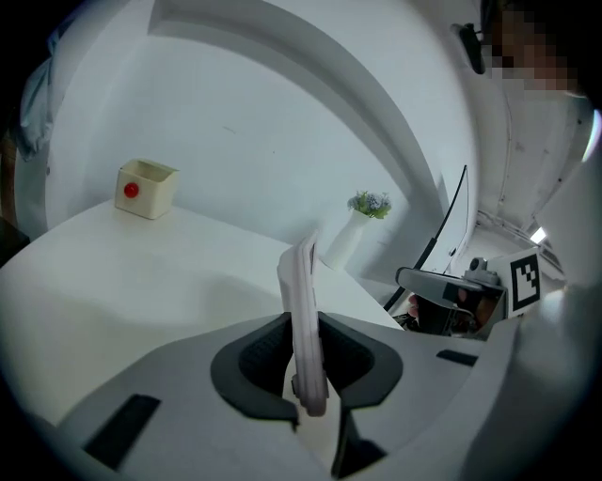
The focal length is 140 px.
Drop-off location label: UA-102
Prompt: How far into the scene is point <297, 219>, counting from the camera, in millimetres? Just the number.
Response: 620

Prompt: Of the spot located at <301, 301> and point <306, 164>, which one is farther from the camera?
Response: point <306, 164>

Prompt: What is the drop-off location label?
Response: The drop-off location label is UA-102.

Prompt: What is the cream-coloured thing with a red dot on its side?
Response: An open-topped box

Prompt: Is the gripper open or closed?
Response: Closed on a pale object

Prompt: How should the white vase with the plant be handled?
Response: Grip its body gently, keep it upright

